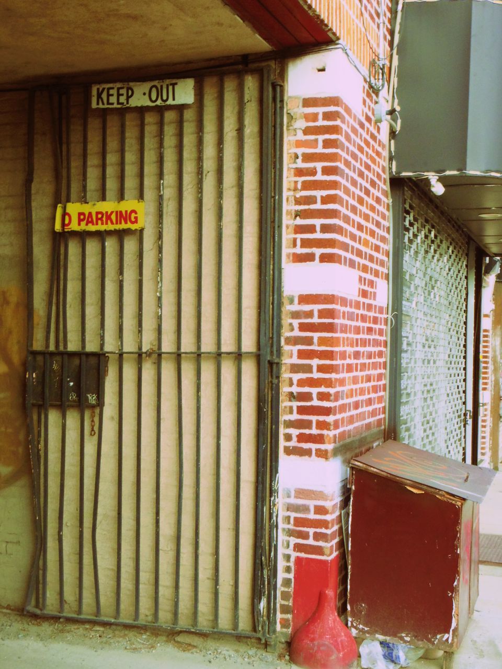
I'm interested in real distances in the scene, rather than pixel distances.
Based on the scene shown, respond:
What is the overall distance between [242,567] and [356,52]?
322 cm

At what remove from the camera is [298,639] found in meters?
4.44

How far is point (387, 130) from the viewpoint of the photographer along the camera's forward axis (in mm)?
5559

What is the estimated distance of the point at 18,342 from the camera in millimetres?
5195

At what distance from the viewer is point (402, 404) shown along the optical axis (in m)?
6.03

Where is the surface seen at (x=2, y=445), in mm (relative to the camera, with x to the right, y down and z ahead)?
(-1648, 733, 5203)

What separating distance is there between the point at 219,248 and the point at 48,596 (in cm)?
249

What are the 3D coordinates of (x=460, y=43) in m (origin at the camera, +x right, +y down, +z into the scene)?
(1.46, -2.03, 5.47)

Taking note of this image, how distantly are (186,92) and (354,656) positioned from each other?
346 cm

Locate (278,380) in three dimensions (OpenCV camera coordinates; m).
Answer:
(0.16, 0.27, 4.61)

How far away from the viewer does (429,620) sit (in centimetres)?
443

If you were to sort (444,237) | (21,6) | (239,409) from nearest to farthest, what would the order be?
(21,6) → (239,409) → (444,237)

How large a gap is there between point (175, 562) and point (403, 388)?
2.28 metres

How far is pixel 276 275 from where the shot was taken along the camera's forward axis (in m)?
4.62

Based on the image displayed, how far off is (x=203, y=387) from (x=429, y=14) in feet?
10.2

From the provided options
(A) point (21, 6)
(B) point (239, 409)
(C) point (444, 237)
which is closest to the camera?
(A) point (21, 6)

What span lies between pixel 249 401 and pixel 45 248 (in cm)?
170

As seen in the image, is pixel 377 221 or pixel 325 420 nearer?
pixel 325 420

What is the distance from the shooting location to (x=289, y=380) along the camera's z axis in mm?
4605

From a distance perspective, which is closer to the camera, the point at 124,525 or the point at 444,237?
the point at 124,525

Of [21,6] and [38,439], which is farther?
[38,439]

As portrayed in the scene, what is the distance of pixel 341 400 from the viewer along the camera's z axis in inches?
184

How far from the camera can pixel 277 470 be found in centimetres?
460
